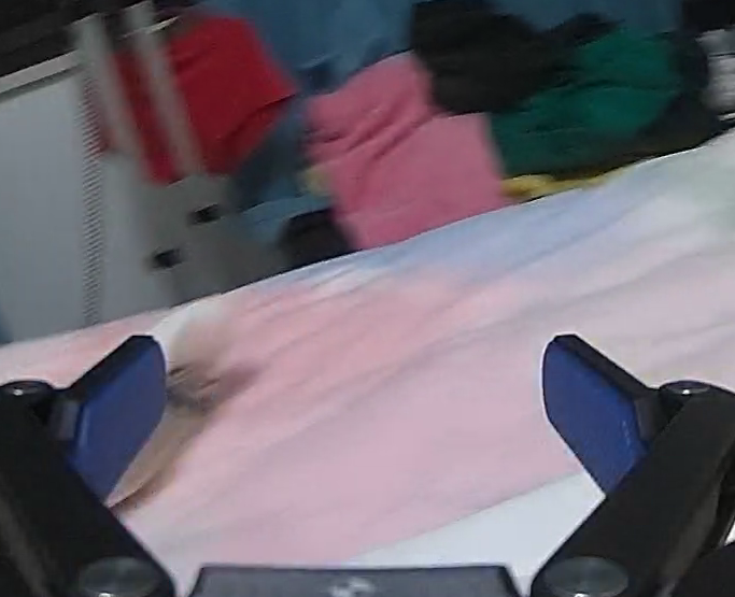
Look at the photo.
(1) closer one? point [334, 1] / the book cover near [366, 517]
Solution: no book cover visible
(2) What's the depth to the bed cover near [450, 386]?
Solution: approximately 49.4cm
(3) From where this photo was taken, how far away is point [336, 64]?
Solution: approximately 159.4cm
